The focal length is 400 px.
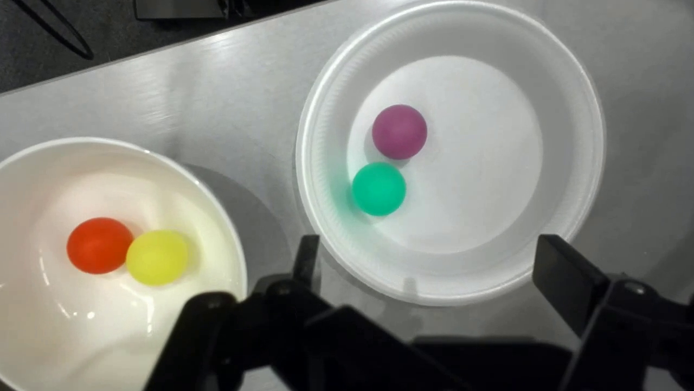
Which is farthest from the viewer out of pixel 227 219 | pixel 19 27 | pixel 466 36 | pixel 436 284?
pixel 19 27

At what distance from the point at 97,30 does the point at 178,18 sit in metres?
0.226

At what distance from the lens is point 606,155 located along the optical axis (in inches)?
12.55

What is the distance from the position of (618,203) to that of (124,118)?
39.6 cm

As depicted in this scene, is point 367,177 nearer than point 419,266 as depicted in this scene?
Yes

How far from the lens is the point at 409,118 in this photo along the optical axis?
0.277 meters

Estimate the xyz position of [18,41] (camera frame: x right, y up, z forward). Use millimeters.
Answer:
(-853, 400, 1028)

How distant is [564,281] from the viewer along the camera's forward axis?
137 mm

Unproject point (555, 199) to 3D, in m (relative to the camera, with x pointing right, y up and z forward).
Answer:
(0.158, -0.002, 0.304)

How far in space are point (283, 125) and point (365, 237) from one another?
107 mm

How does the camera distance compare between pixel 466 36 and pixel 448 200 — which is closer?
pixel 466 36

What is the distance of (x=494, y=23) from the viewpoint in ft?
0.916

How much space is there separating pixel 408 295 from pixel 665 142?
240 mm

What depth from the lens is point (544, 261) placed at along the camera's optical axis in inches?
5.95

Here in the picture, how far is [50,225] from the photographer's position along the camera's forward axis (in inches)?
11.22

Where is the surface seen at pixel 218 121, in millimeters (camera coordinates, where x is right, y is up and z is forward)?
(-100, 58, 305)

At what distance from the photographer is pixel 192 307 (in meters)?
0.106

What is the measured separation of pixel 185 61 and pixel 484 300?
292mm

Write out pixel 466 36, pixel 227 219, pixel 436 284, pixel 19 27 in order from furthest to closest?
pixel 19 27
pixel 436 284
pixel 466 36
pixel 227 219

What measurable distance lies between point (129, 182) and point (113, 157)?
0.034m

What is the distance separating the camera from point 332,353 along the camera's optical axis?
0.287 ft

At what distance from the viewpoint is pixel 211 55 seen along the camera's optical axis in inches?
11.73
